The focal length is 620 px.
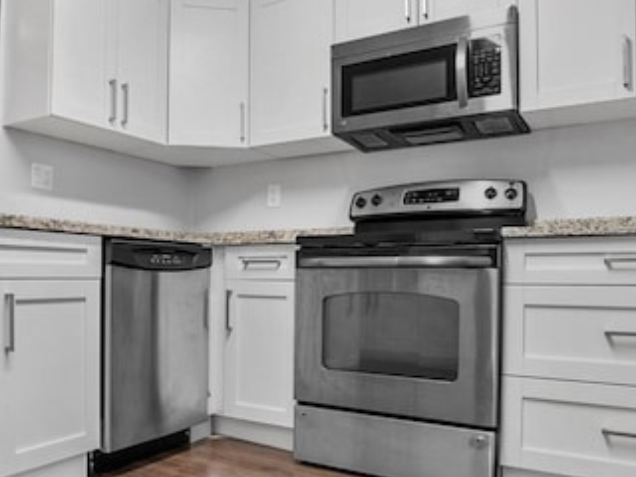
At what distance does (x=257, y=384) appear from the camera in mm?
2757

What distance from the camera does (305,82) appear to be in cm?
292

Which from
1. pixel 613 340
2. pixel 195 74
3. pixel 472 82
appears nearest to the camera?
pixel 613 340

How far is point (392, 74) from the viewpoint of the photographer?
2.66 meters

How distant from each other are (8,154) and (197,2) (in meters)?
1.17

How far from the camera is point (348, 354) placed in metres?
2.49

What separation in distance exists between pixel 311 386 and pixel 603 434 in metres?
1.02

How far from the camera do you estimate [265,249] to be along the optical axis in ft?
9.18

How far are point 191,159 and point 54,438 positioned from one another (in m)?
1.76

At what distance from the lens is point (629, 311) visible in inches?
83.5

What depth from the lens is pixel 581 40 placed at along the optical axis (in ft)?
7.98

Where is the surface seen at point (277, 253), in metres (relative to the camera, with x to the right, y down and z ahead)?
(-0.19, 0.07, 2.77)

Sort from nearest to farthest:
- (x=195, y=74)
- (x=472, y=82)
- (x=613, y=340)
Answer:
(x=613, y=340)
(x=472, y=82)
(x=195, y=74)

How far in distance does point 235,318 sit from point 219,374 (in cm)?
28

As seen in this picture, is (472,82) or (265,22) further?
(265,22)

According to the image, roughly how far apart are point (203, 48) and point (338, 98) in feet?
2.49

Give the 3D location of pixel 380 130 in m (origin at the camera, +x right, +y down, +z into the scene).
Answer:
(0.24, -0.45, 2.72)

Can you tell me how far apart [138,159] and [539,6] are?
1920mm

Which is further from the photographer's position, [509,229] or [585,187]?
[585,187]

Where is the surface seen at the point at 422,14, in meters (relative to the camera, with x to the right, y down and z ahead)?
(0.40, -0.89, 2.67)

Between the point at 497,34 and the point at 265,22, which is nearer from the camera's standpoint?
the point at 497,34

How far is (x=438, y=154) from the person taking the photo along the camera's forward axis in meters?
2.96

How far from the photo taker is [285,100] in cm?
296
